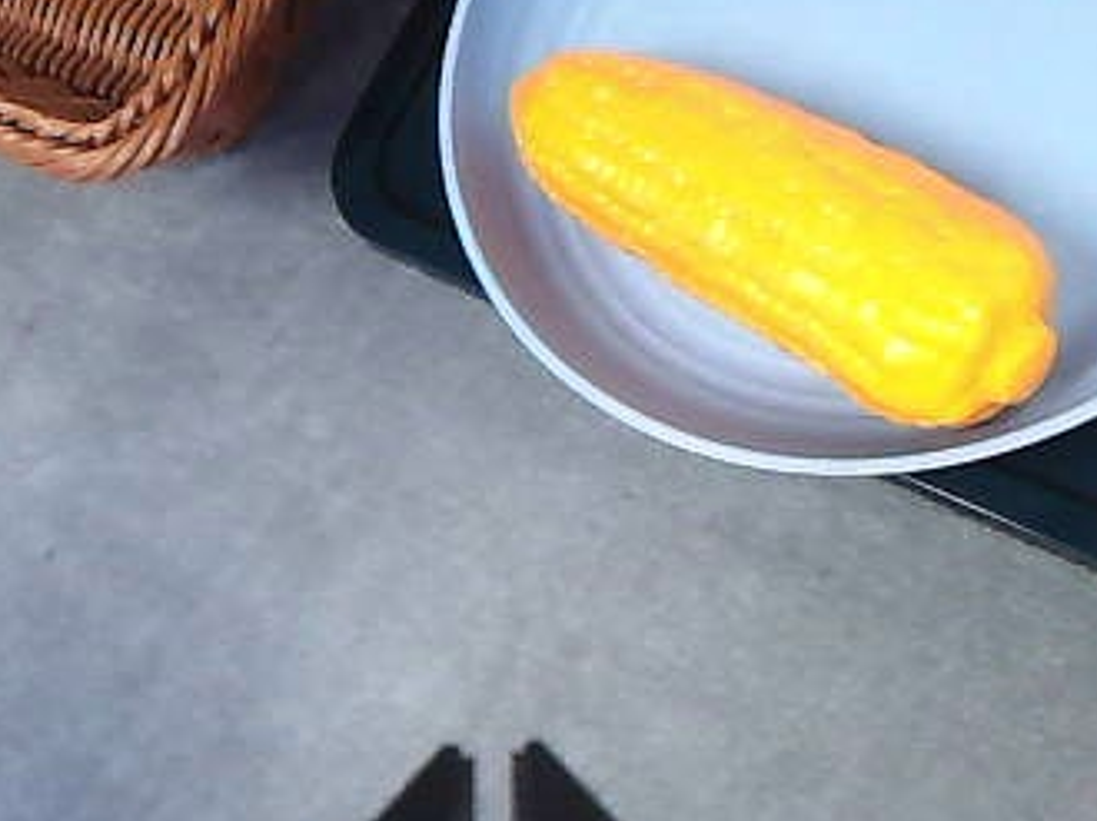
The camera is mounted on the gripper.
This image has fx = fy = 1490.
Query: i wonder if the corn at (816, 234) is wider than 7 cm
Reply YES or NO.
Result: NO
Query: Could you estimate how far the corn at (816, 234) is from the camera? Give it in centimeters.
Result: 29.3 cm
